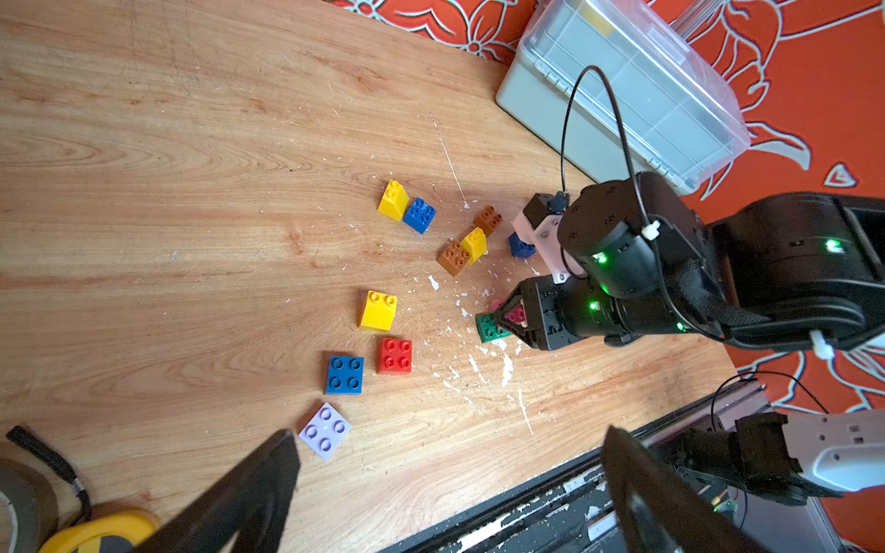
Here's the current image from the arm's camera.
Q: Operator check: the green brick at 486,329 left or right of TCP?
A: Right.
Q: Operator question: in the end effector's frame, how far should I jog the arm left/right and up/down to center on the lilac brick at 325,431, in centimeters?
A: Left: 10.5 cm; down: 15.1 cm.
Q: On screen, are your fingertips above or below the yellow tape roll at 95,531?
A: Above.
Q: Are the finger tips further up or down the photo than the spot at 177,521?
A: Up.
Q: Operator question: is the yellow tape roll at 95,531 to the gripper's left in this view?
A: Yes.
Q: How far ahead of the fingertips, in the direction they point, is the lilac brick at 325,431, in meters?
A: Approx. 0.117 m.
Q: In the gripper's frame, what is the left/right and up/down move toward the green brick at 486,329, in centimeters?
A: Right: 5.1 cm; down: 15.5 cm.
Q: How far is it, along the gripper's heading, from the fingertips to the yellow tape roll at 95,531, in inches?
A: Approx. 1.6 in.
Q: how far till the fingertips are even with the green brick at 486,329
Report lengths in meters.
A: Approx. 0.255 m.
